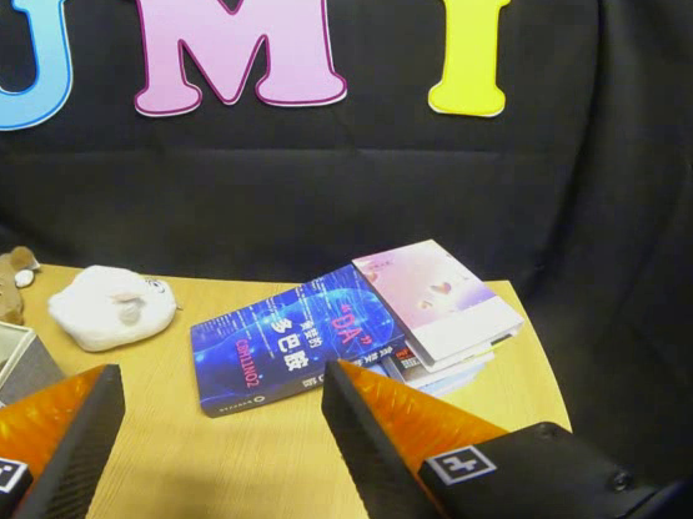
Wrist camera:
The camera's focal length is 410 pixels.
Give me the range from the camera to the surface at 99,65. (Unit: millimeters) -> Around 525 mm.
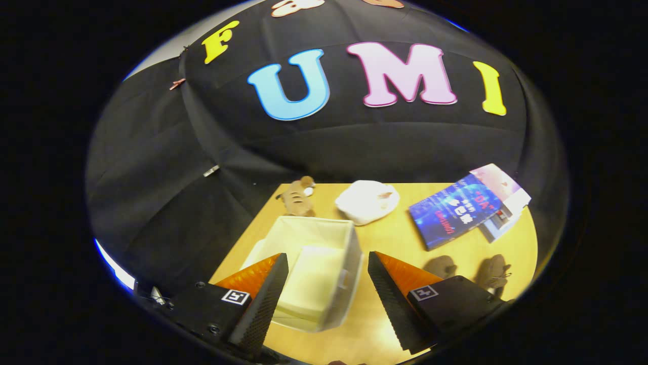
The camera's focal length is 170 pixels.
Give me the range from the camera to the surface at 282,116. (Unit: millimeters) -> Around 622 mm.
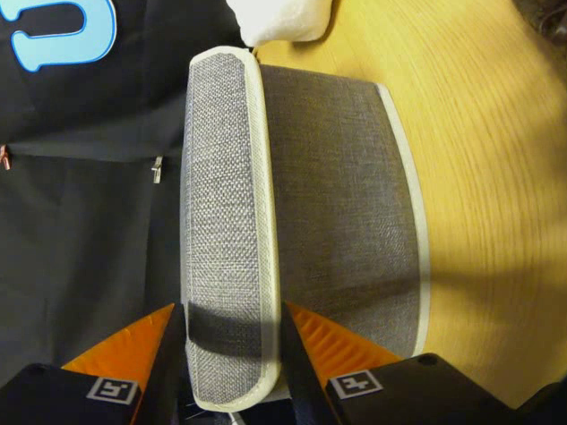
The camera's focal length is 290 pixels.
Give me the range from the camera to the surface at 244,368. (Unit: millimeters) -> Around 122 mm.
